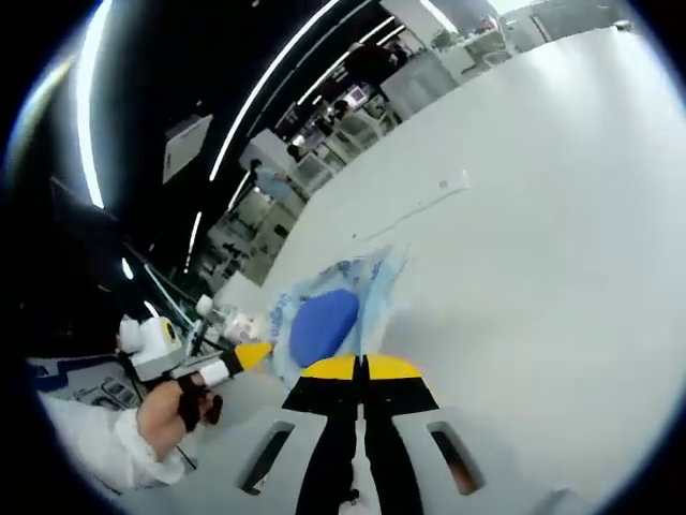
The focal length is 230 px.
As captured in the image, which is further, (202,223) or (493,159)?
(202,223)

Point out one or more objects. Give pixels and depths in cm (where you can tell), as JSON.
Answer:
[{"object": "power strip", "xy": [416, 208], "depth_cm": 34.7}, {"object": "packet", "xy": [325, 324]}]

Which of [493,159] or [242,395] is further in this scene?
[242,395]

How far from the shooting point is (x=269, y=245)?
4.564m

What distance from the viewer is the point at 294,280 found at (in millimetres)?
567

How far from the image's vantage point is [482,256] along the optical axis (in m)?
0.201

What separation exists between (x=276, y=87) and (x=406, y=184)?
5310 mm

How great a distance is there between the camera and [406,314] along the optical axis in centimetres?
23.4

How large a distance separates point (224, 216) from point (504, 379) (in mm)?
5649

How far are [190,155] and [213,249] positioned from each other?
8.227 feet

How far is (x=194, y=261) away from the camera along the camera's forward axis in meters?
4.280

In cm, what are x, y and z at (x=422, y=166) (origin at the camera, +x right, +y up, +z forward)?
(13.4, 16.7, 42.0)

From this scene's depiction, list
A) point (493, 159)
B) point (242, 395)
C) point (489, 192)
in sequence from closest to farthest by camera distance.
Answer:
point (489, 192)
point (493, 159)
point (242, 395)

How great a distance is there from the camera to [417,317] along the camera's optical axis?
221 mm

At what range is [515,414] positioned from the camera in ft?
0.306

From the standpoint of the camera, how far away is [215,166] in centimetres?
405.8

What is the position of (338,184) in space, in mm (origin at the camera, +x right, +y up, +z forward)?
(-72, 266, 884)

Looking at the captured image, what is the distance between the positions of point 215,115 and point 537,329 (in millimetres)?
4356
